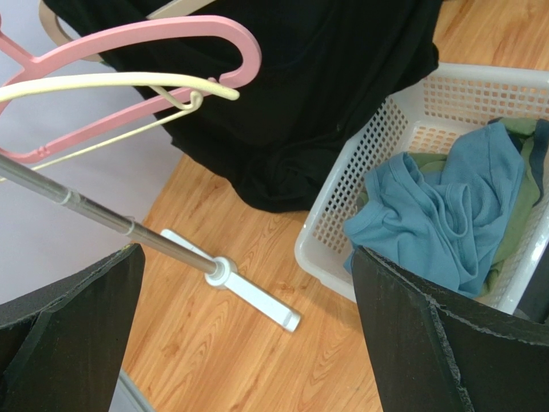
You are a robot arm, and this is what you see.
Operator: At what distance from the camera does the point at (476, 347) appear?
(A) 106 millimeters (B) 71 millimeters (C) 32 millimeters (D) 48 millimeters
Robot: (B)
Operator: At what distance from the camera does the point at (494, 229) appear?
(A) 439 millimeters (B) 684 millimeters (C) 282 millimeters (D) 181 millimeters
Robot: (A)
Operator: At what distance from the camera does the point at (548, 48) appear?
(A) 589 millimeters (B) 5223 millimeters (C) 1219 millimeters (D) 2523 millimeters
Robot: (A)
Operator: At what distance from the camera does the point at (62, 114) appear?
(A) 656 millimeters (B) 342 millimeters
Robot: (A)
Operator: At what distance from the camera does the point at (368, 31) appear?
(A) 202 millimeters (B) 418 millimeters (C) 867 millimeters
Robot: (B)
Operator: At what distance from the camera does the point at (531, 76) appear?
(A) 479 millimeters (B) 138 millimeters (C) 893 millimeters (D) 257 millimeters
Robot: (A)
